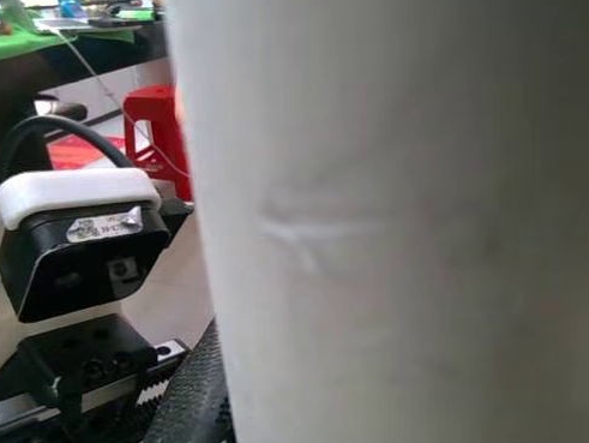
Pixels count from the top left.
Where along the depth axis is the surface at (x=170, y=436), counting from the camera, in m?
~0.064 meters
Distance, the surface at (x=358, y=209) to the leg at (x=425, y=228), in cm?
~0.7 centimeters
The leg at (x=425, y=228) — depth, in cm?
~4.8 centimeters
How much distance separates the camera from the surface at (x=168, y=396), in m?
~0.068 meters
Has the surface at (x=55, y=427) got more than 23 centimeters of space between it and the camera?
no
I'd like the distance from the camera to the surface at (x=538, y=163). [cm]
~4.4 centimeters
